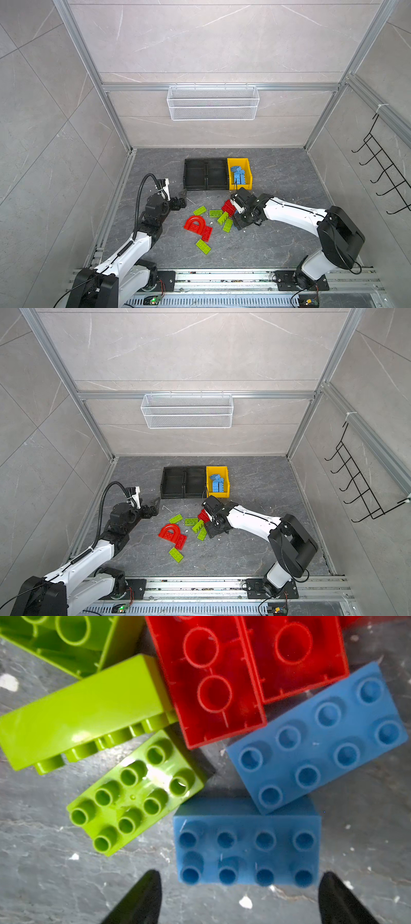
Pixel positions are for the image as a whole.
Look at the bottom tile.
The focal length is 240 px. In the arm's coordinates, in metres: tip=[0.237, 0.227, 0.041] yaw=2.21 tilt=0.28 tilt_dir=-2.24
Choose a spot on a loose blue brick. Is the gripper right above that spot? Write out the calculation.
Loose blue brick: at (246, 842)
Going straight down, the gripper lands at: (241, 862)
Error right in the image ≈ 0.002 m
Error up in the image ≈ 0.008 m
Image right, in the arm's axes = (cos(yaw), sin(yaw)) = (cos(2.21), sin(2.21)) = (-0.597, 0.803)
Image up, in the arm's axes = (-sin(yaw), cos(yaw)) = (-0.803, -0.597)
Move = error right · image right + error up · image up = 0.002 · (-0.597, 0.803) + 0.008 · (-0.803, -0.597) = (-0.008, -0.003) m
New position = tip + move = (0.237, 0.227) + (-0.008, -0.003) = (0.229, 0.224) m
Distance to move = √((-0.008)² + (-0.003)²) = 0.009 m
Lined up (within 0.02 m)? 0.009 < 0.02, so yes
